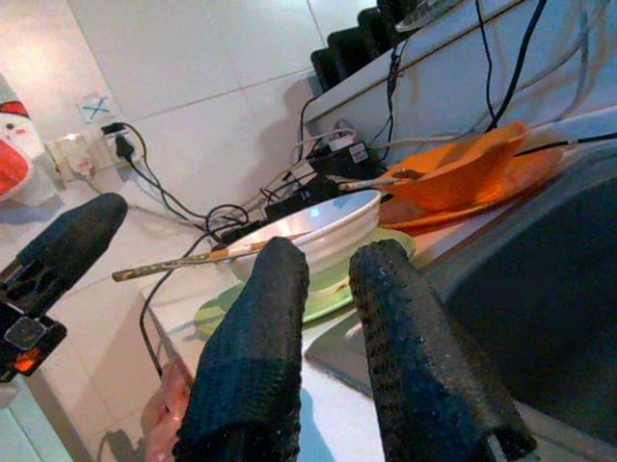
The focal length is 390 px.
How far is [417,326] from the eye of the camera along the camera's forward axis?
6.6 centimetres

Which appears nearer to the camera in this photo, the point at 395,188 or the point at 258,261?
the point at 258,261

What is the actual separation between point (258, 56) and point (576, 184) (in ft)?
2.537

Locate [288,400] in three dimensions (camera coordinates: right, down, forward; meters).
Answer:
(-0.003, 0.028, 0.061)

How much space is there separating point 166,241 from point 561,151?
0.730m

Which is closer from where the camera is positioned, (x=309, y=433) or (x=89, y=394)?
(x=309, y=433)

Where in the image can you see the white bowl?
(317, 226)

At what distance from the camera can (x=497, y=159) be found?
392 mm

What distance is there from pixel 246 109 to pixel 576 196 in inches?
28.87

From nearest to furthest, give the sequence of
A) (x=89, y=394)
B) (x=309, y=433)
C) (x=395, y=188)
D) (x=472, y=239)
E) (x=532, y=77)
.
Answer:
(x=309, y=433) → (x=472, y=239) → (x=395, y=188) → (x=532, y=77) → (x=89, y=394)

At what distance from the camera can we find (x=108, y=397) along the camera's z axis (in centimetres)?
79.8

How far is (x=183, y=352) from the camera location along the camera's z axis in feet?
1.175

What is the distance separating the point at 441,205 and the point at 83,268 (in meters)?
0.346

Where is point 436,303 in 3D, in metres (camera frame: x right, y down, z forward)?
(0.023, 0.014, 0.071)

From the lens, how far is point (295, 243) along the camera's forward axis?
0.276 m

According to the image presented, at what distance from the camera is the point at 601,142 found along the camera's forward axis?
0.441 meters

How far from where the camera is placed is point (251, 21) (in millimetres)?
928

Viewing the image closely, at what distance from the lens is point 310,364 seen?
0.247 m
